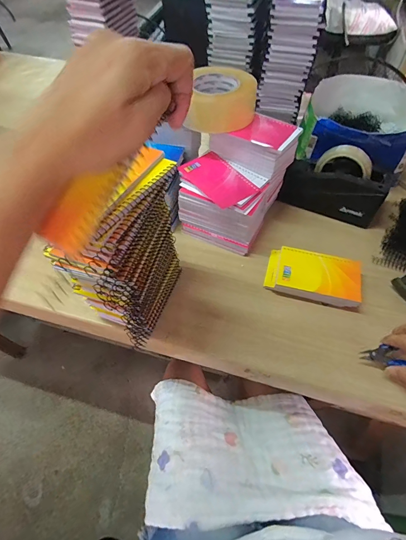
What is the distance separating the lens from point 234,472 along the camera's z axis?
520 mm

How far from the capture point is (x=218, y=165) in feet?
1.816

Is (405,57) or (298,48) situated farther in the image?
(405,57)

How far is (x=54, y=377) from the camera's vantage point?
1366 mm

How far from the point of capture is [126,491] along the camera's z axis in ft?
3.744

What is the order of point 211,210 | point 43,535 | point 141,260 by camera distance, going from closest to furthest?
point 141,260 < point 211,210 < point 43,535

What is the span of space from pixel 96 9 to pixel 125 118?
0.685m

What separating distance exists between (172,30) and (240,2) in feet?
6.745

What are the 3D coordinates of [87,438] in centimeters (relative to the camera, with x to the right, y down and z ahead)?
(-45.9, 66.9, 123.1)

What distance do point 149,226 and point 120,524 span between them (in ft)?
3.966

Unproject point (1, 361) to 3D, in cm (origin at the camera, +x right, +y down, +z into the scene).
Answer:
(-90.5, 41.1, 139.8)

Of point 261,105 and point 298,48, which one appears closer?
point 298,48

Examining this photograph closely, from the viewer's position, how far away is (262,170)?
1.712ft

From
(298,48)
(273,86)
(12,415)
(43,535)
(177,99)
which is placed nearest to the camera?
(177,99)

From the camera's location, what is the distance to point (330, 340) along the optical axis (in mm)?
476

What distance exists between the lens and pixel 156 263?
0.425 metres

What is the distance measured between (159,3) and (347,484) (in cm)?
273.6

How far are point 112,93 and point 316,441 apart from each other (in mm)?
595

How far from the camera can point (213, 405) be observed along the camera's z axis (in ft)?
2.011

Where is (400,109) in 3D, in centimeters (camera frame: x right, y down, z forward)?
(44.7, -36.4, 70.2)

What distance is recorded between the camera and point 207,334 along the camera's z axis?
1.572ft

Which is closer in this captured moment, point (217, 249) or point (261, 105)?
point (217, 249)

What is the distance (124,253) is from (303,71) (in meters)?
0.544
